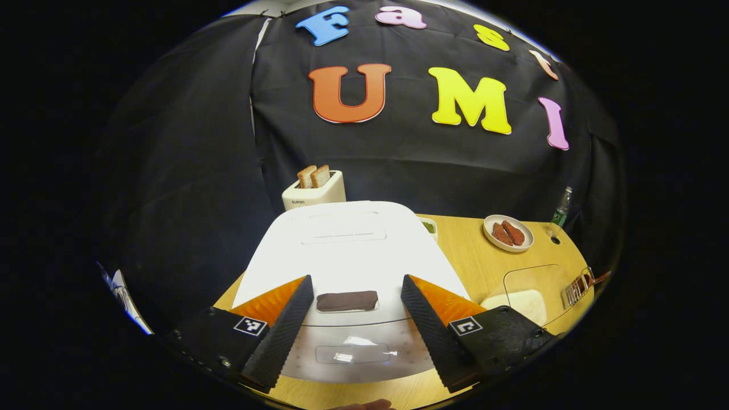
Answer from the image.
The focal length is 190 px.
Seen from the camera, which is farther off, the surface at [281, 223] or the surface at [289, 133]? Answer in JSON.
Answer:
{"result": "surface at [289, 133]"}
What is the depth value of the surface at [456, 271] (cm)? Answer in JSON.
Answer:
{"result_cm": 35.9}
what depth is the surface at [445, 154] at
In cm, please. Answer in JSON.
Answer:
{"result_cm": 60.2}
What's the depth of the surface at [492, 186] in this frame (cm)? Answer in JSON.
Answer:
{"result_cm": 61.1}
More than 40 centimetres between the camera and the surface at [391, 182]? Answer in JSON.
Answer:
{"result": true}
